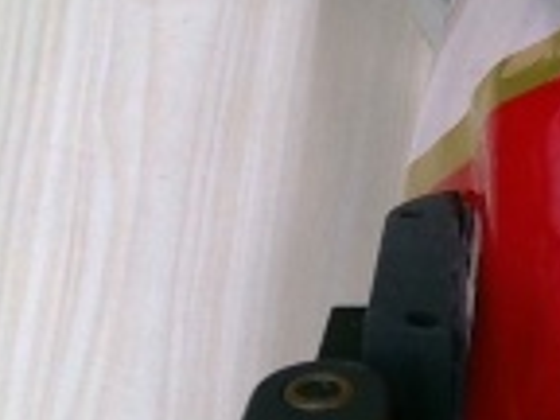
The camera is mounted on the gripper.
> Quick one: depth of pixel <359, 250> in cm?
32.8 centimetres.
> Do you have the packet in sight? (Y/N)
Y.
> What is the distance between the camera and pixel <60, 375> in cm?
34.5 centimetres.
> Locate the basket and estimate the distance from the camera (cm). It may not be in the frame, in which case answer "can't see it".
can't see it
